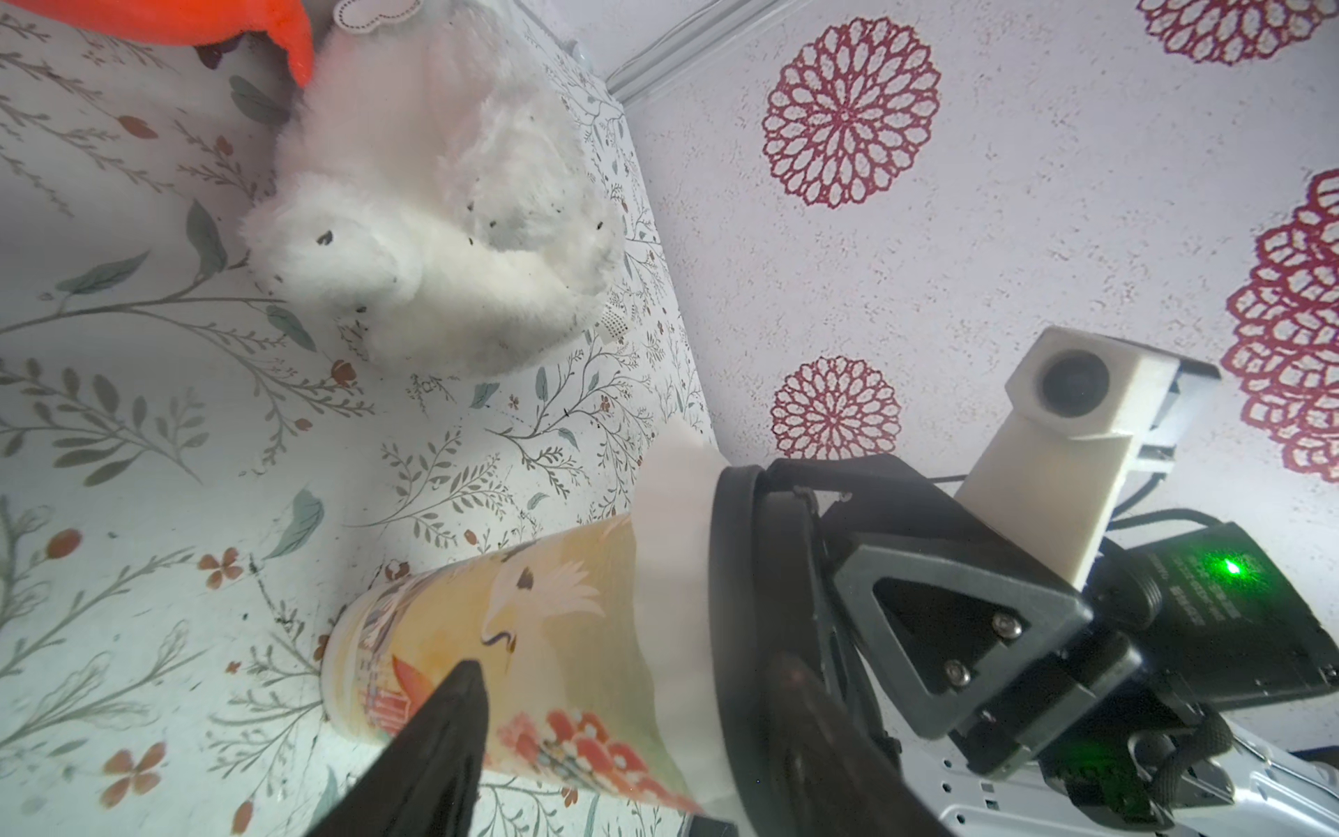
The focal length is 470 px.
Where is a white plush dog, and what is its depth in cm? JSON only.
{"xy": [411, 213], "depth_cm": 18.0}
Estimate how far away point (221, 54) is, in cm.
19.9
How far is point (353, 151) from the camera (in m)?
0.18
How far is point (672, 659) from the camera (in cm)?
10.0
